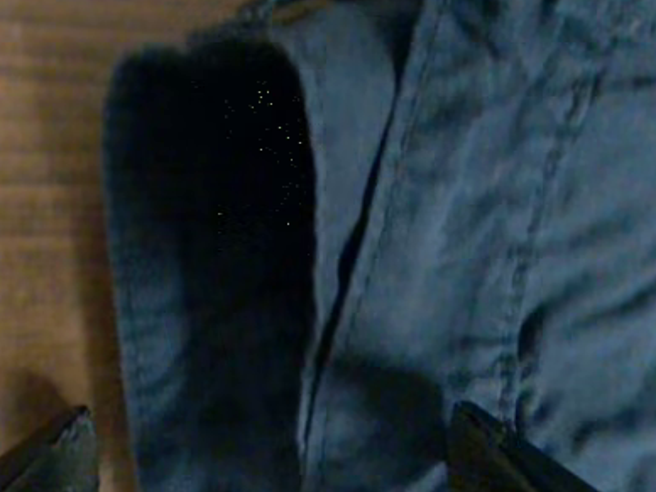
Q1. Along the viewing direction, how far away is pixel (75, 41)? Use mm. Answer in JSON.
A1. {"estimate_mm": 101}

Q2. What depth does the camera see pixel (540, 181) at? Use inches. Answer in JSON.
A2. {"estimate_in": 4.1}

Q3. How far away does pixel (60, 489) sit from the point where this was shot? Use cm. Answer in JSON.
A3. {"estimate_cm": 7.8}

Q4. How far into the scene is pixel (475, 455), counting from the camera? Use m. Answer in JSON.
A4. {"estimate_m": 0.085}

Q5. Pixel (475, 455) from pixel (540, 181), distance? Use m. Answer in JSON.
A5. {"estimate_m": 0.050}

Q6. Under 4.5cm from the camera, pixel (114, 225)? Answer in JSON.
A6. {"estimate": false}

